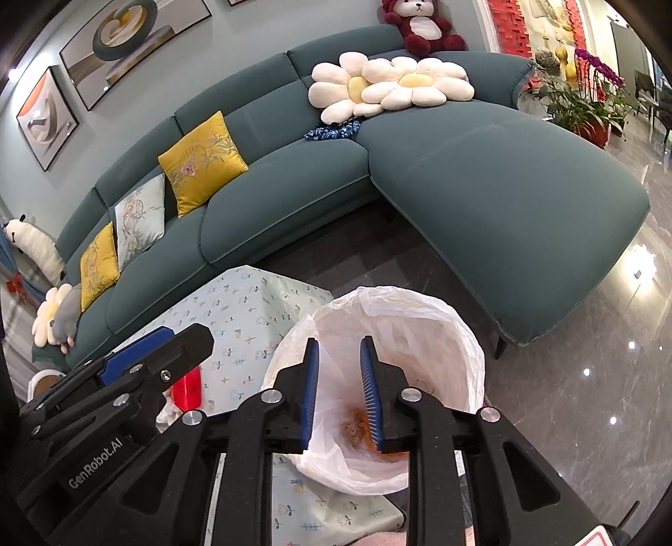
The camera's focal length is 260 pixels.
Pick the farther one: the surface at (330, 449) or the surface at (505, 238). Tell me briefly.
The surface at (505, 238), I'd say.
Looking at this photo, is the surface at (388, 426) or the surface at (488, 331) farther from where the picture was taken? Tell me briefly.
It would be the surface at (488, 331).
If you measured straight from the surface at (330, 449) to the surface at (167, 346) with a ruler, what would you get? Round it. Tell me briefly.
approx 26 centimeters
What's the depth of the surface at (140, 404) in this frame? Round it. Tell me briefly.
I'd estimate 6 centimeters.
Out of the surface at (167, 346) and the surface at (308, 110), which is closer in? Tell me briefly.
The surface at (167, 346) is nearer.
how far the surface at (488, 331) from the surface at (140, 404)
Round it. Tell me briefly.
roughly 82 centimeters
